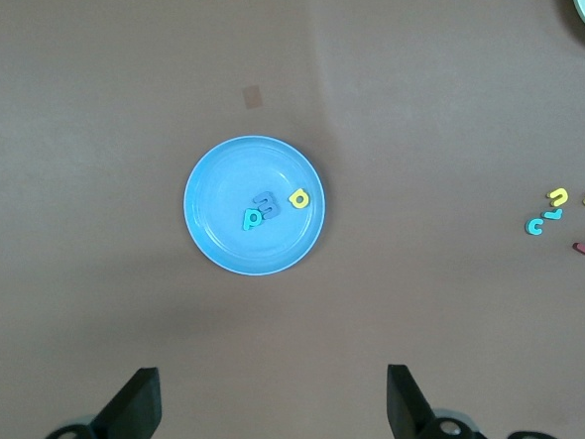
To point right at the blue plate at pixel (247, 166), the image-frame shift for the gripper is up.
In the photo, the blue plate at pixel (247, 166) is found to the left of the gripper.
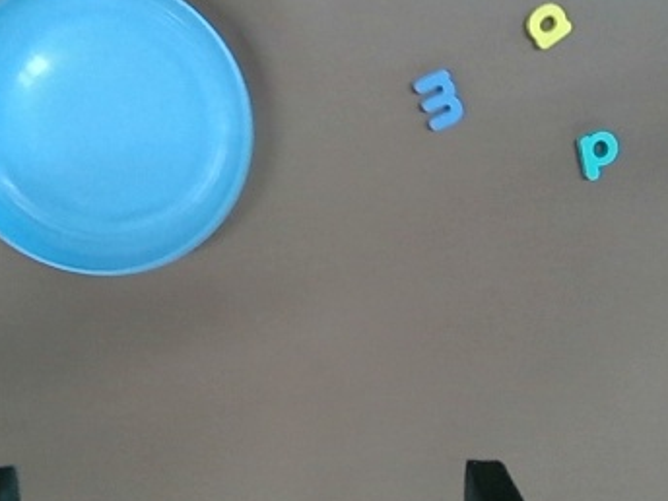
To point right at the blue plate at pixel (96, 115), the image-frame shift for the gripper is up.
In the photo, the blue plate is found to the left of the gripper.
